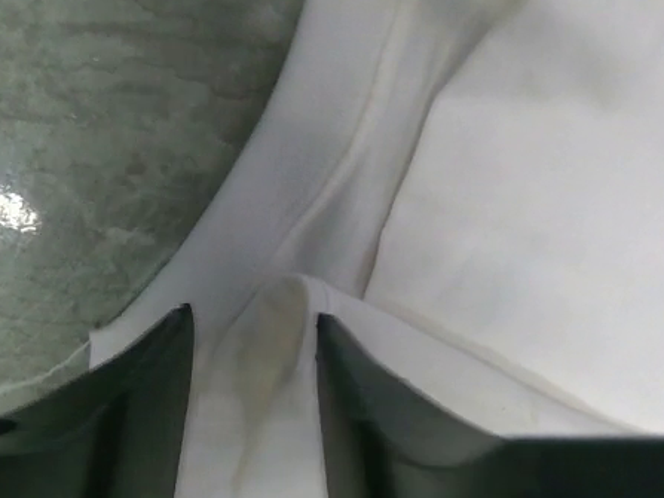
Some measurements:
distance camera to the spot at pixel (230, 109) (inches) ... 6.0
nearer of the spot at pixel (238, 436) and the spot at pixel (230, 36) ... spot at pixel (230, 36)
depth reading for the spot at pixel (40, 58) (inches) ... 5.2
